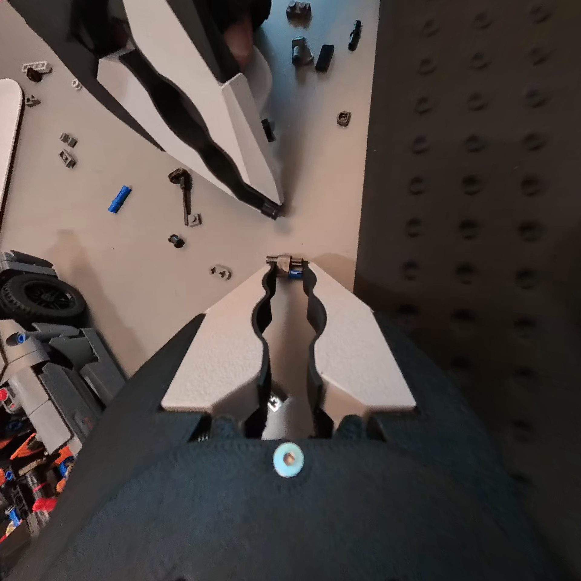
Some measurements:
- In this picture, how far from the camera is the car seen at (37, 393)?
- 5.2 inches.
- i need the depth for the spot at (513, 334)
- 4.2 inches.
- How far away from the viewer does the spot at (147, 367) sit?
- 2.9 inches.
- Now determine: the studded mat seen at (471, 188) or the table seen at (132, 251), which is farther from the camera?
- The table.
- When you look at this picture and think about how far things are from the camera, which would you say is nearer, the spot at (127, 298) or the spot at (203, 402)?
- The spot at (203, 402).
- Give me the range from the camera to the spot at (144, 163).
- 7.6 inches.
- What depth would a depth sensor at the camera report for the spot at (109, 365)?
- 6.8 inches.
